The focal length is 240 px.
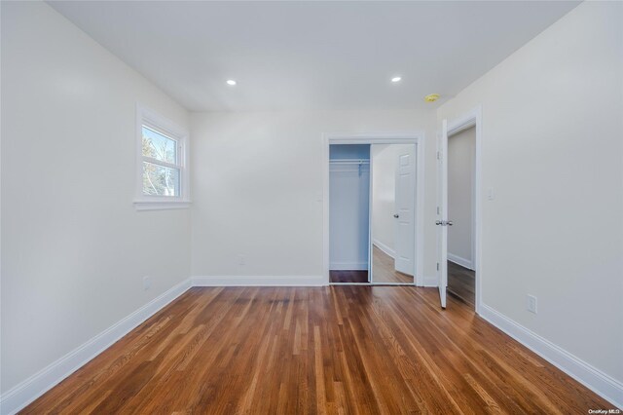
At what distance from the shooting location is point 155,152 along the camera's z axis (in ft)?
8.83

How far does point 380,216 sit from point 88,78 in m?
4.74

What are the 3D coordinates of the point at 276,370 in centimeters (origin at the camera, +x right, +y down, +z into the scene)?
(-24, 112, 163)

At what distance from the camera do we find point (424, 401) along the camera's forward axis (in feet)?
4.50

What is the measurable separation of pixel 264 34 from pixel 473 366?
2.85 metres

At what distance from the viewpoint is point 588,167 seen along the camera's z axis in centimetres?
152

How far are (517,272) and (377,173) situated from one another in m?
3.36

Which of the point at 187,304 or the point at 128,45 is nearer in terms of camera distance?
the point at 128,45

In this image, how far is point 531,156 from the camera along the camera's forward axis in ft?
6.27

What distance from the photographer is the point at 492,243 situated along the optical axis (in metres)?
2.31

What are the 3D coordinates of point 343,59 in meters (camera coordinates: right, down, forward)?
(0.28, -1.30, 2.09)

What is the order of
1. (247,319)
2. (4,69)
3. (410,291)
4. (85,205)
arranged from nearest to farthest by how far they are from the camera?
(4,69) → (85,205) → (247,319) → (410,291)

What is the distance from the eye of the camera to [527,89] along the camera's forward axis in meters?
1.96

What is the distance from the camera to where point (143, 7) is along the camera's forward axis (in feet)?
5.09

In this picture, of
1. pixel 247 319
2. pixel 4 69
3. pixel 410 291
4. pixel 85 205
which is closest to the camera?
pixel 4 69

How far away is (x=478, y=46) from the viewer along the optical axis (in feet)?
6.38

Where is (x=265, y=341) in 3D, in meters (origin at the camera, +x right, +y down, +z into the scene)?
(-0.39, 1.12, 1.98)

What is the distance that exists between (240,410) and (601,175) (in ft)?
8.33

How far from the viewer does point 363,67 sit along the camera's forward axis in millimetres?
2219

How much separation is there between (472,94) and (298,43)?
77.5 inches

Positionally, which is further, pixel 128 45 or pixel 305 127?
pixel 305 127

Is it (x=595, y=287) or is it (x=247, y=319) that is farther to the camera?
(x=247, y=319)

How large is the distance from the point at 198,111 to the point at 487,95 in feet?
11.3
